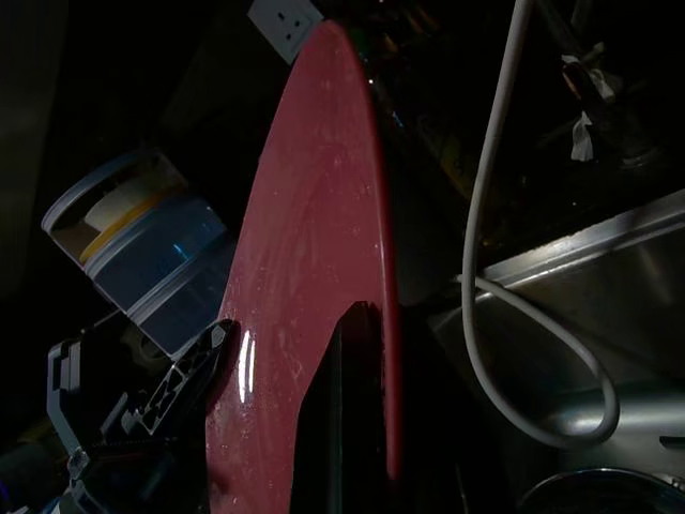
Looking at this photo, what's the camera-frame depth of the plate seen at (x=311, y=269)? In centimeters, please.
15.2 cm
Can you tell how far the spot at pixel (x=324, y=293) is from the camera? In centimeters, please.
13.7 cm
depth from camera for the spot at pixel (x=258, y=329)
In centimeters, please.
19.5 cm
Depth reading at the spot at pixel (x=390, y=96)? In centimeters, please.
44.4 cm
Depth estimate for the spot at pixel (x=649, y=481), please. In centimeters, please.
34.3 cm
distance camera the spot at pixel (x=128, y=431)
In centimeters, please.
23.1 cm
